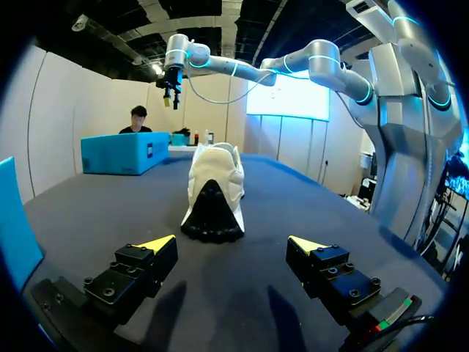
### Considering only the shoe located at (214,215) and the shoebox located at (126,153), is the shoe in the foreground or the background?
the foreground

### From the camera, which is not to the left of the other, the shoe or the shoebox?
the shoe

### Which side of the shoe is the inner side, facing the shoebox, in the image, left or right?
left

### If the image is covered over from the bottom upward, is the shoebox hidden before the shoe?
no

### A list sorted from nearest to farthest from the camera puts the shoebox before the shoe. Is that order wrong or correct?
wrong

